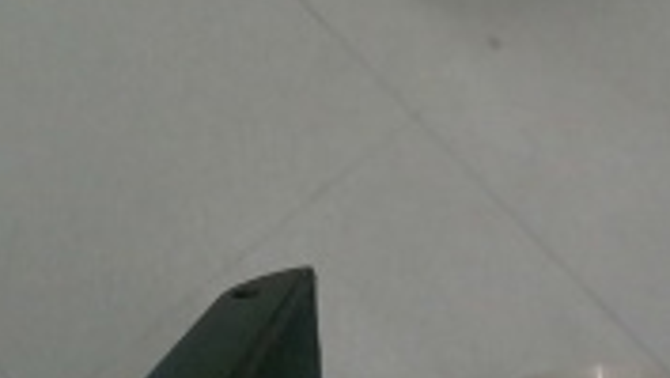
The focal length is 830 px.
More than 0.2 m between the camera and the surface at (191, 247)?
No.
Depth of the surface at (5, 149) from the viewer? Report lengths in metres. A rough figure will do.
0.19 m.
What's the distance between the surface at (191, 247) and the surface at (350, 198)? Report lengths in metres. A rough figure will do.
0.03 m.
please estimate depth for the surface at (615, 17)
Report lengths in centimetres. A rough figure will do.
17 cm.
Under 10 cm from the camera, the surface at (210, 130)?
No.
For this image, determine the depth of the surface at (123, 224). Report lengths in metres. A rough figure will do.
0.17 m.
